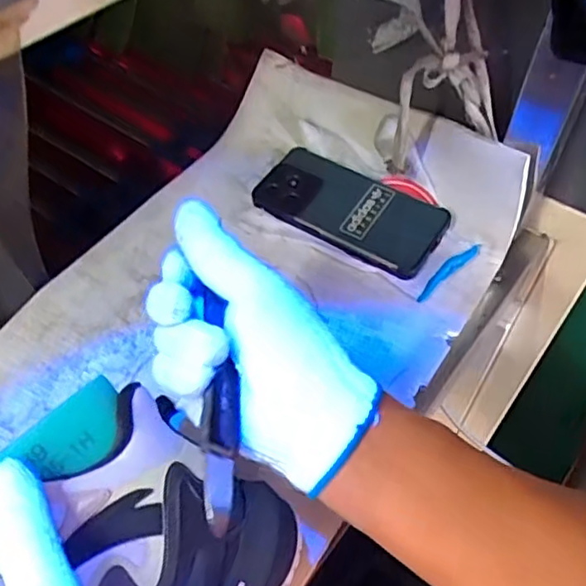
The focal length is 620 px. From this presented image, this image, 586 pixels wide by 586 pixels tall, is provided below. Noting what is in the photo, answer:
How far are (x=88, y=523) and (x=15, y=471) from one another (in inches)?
1.66

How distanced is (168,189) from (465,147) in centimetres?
26.5

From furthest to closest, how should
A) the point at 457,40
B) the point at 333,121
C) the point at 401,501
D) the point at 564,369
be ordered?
the point at 564,369 > the point at 333,121 > the point at 457,40 > the point at 401,501

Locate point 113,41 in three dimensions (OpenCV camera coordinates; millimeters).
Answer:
(-224, -314, 776)

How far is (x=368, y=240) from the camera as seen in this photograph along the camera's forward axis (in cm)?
52.5

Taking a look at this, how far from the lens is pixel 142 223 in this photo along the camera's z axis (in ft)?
1.785

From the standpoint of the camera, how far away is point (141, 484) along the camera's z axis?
1.024 ft

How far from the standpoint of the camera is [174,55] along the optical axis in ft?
2.453

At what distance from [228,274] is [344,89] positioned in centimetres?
32.2

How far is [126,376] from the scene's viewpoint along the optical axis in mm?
463

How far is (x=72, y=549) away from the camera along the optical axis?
288 mm

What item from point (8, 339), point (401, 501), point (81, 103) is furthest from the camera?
point (81, 103)

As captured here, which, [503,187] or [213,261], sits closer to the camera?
[213,261]

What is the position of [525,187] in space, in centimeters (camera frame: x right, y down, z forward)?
(18.9, -8.6, 50.6)

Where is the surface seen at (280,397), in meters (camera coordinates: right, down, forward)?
(-0.006, 0.055, 0.326)

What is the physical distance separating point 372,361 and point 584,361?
0.915 m

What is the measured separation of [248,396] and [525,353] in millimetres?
466

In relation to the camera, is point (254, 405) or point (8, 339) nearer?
point (254, 405)

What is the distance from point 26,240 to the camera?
0.489 meters

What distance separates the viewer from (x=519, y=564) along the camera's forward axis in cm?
30.5

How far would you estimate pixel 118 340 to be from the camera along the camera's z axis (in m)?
0.478

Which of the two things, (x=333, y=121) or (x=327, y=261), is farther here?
(x=333, y=121)

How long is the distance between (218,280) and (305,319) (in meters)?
0.051
